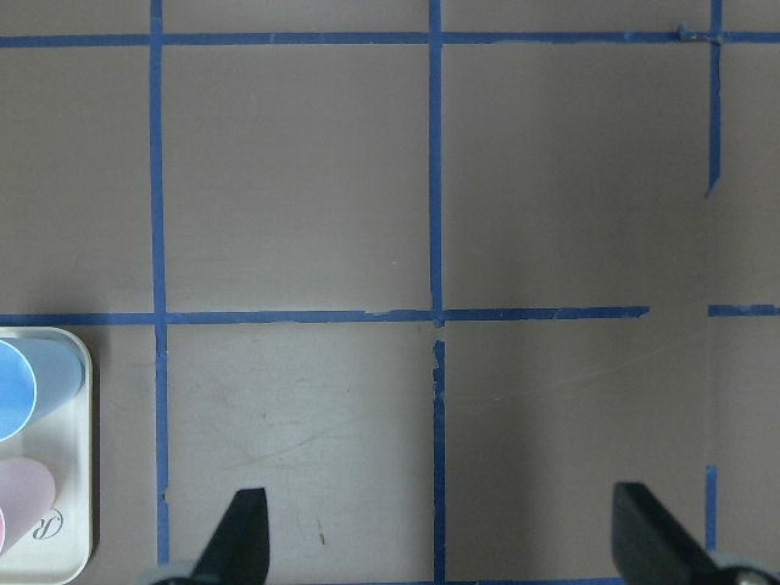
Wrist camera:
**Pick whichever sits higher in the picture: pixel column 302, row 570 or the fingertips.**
The fingertips

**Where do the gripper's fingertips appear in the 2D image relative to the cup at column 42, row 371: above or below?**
Below

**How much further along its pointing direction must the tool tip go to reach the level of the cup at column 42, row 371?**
Approximately 25.1 cm

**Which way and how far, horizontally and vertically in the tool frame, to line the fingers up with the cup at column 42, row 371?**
27.3 cm to the left / 2.7 cm down

